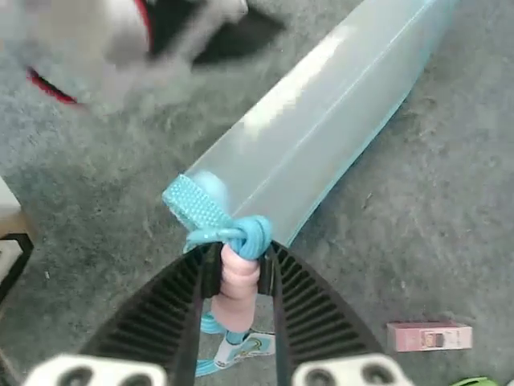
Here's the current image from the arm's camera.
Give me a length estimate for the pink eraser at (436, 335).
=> roughly 6.1 cm
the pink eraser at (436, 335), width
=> roughly 1.9 cm
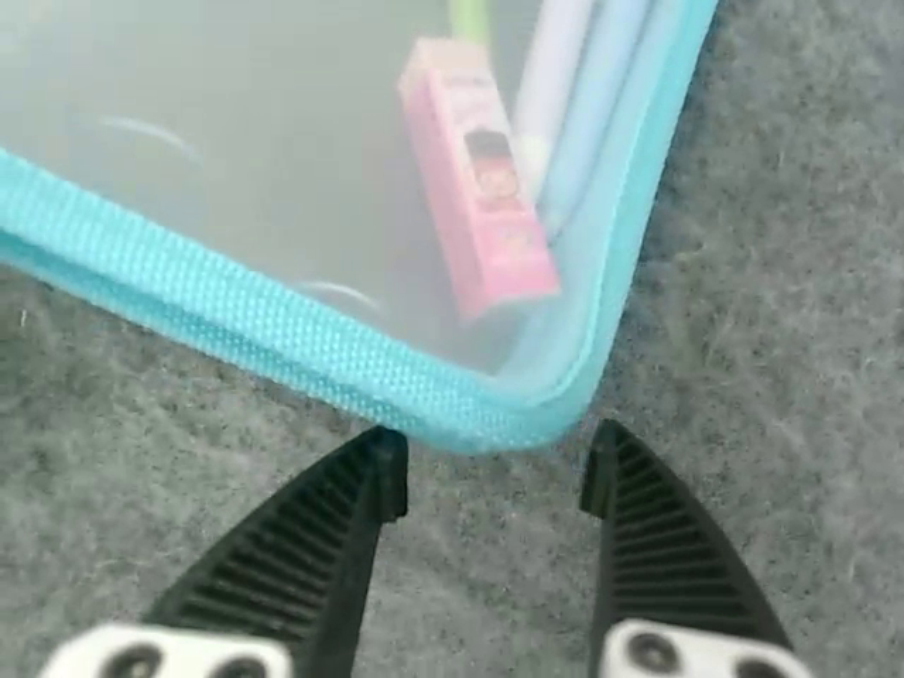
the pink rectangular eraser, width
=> roughly 2.3 cm
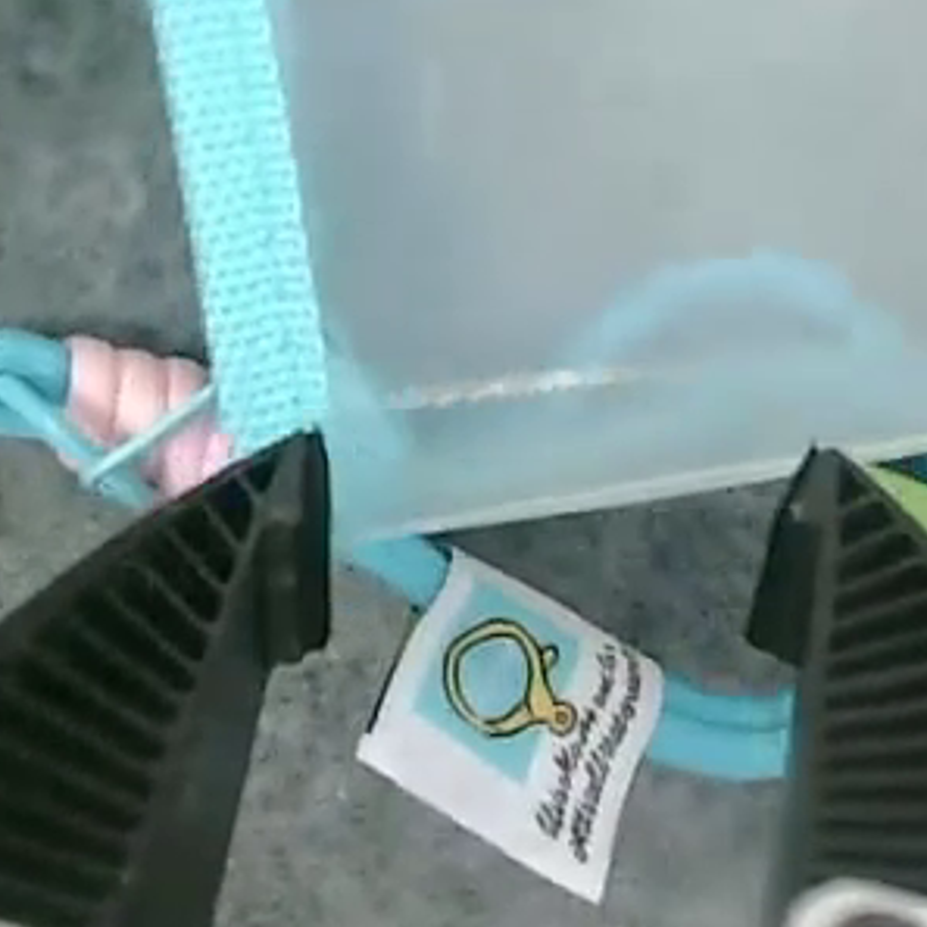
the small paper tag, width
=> roughly 3.3 cm
